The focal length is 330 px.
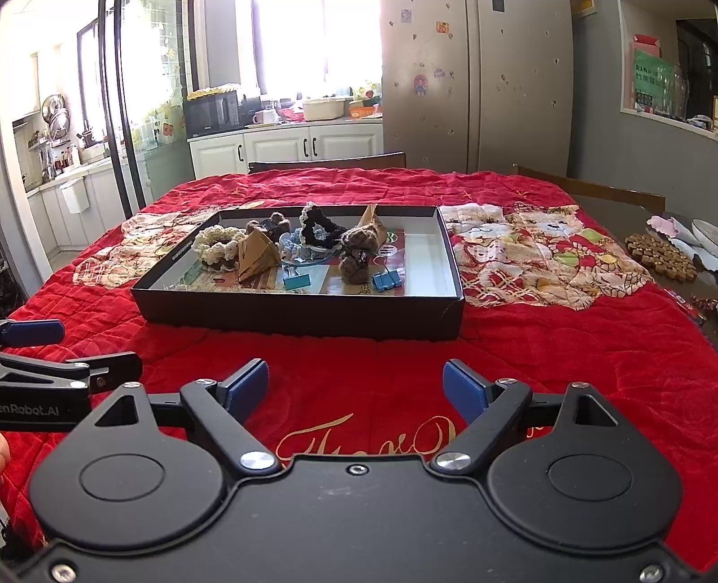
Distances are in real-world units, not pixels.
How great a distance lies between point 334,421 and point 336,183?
531 mm

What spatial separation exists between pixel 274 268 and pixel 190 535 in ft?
1.174

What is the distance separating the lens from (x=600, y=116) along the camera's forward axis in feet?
3.402

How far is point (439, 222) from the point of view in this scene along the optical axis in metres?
0.416

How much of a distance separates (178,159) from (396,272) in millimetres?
2348

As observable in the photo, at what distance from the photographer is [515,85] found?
1201mm

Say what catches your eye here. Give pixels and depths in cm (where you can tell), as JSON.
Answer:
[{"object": "cream crocheted scrunchie", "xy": [219, 241]}, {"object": "blue binder clip", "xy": [386, 280], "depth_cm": 33.1}, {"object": "tan paper wedge", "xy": [257, 254], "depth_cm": 34.8}, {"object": "brown beaded mat", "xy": [662, 254]}, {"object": "shallow black box", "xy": [296, 316], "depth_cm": 27.5}, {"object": "teal binder clip", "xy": [297, 281], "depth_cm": 34.1}]

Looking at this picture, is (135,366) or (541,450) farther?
(135,366)

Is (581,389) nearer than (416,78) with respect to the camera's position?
Yes

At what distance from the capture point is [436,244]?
40.6cm

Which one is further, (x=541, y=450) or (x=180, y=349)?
(x=180, y=349)

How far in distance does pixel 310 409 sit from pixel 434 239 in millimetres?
280

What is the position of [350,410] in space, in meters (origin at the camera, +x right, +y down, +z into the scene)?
(-0.004, 0.087, 0.216)

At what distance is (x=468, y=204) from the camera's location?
0.523 meters

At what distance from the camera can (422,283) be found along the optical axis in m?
0.338

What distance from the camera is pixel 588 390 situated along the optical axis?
75mm

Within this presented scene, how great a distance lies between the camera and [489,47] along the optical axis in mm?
1132

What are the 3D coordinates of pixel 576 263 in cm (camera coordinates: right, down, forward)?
(28.5, -2.4, 36.5)
